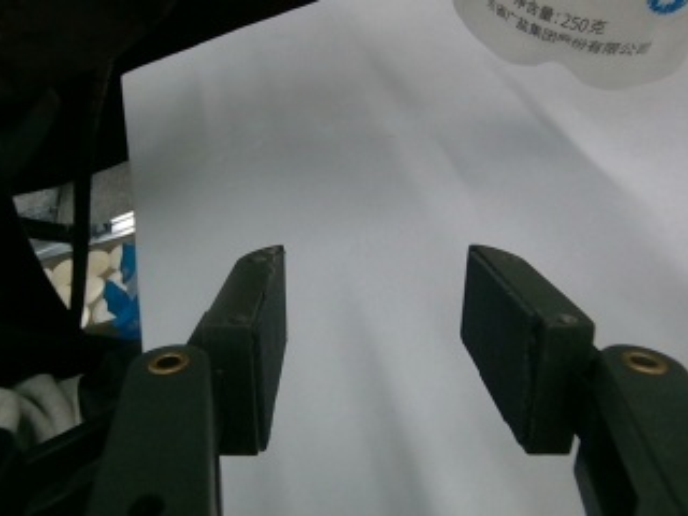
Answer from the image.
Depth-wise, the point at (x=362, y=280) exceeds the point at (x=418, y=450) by 4.7cm.
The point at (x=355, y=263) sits 22.3cm from the camera.
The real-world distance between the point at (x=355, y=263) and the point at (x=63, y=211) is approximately 149.9cm.
